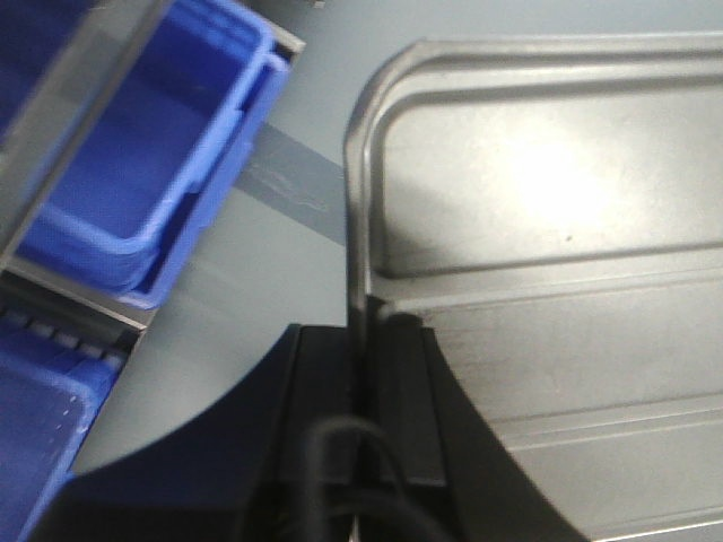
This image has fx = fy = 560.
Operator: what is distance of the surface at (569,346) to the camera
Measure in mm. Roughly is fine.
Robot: around 154 mm
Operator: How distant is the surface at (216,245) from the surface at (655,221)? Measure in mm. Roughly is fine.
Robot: around 845 mm
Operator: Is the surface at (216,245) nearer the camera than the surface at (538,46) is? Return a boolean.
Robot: false
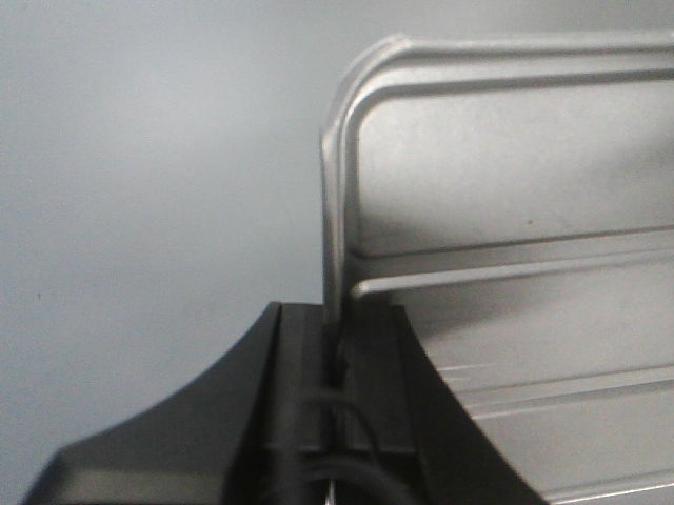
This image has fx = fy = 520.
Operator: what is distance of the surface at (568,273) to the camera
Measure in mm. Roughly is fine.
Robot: around 142 mm
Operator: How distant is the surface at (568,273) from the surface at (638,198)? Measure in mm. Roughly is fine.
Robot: around 26 mm
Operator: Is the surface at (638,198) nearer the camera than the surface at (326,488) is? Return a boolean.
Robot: false
